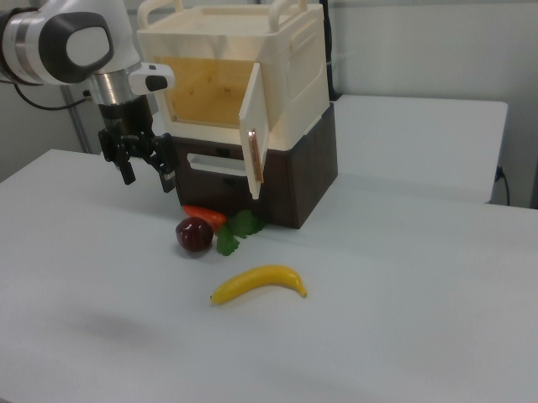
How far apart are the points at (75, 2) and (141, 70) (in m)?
0.133
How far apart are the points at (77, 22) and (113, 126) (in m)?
0.180
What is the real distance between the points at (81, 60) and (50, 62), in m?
0.040
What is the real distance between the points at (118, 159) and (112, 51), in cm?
21.7
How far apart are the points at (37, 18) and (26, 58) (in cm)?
5.3
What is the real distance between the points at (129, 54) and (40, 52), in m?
0.143
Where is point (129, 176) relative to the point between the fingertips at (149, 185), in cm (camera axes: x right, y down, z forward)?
-3.8, -1.7, 1.6
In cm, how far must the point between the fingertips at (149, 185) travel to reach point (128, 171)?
4.8
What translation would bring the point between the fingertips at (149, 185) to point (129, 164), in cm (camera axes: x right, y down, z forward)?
-3.8, -3.9, 0.9
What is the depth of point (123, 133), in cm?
80.4
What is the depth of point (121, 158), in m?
0.869
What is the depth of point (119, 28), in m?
0.731
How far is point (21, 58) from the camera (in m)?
0.663
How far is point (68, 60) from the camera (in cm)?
65.7
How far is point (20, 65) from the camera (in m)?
0.672
